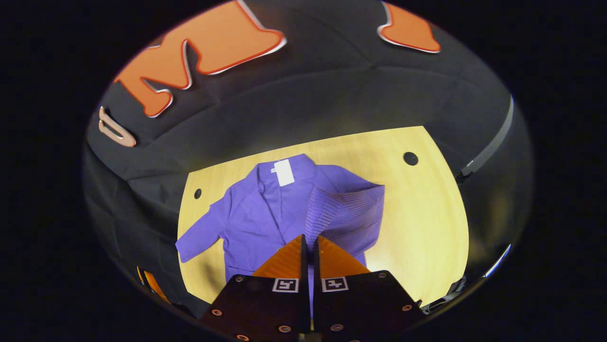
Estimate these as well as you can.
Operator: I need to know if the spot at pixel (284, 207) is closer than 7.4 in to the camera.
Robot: no
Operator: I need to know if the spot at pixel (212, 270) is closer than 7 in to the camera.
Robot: no
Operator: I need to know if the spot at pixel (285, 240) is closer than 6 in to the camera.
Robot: no
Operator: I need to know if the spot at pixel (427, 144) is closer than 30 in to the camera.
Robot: yes
